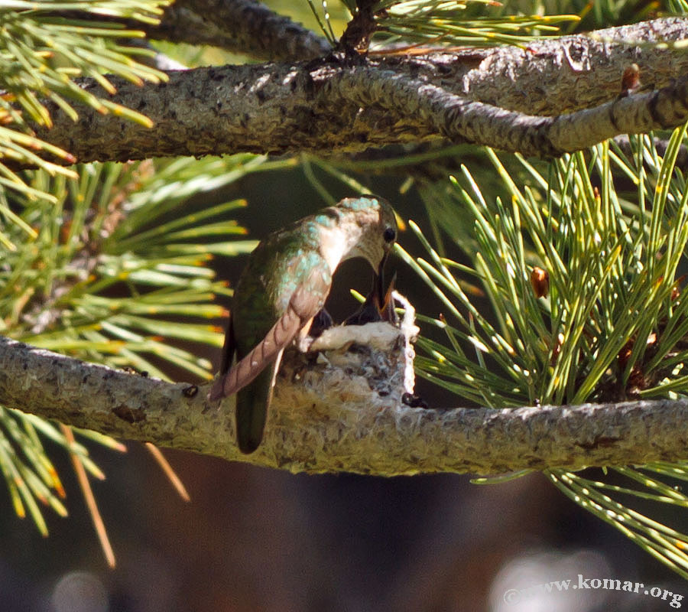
<question>Tell me how wide the hummingbird at pixel (x=293, y=298) is. Answer in centimeters.</question>
<answer>2.5</answer>
<question>The hummingbird at pixel (x=293, y=298) is how far from the camera (centimeters)?</question>
<answer>34.1</answer>
